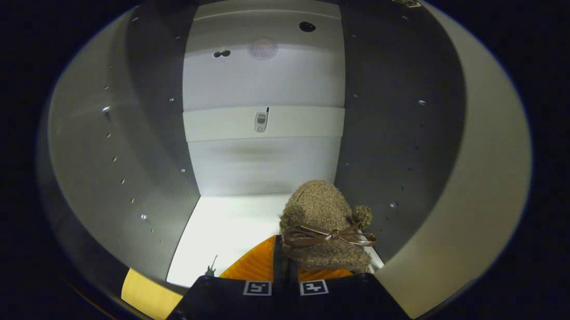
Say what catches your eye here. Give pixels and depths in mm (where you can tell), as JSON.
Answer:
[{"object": "brown fuzzy shoe", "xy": [326, 211]}, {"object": "white cross strip", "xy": [303, 122], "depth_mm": 337}, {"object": "open shoe cabinet", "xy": [262, 80], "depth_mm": 297}]

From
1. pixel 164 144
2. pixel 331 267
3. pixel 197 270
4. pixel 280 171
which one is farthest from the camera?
pixel 280 171

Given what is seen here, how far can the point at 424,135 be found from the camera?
138mm

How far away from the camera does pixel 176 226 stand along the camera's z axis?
0.779 feet

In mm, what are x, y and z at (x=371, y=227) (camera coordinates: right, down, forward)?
(145, 128, 237)

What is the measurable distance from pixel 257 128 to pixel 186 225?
0.269 metres

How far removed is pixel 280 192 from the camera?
0.401 m

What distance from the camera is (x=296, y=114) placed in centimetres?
32.9

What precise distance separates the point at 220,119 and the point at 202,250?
0.280 meters

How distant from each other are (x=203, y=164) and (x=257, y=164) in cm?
12.4

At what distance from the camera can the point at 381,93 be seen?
0.203 meters

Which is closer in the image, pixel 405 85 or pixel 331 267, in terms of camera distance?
pixel 331 267

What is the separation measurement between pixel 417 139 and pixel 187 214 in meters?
0.409

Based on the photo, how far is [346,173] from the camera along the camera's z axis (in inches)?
13.38

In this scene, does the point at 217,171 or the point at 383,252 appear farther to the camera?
the point at 217,171

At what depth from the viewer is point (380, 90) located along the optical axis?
0.670ft

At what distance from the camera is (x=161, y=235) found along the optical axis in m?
0.183

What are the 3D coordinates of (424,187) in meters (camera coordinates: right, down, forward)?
(0.153, 0.033, 0.139)
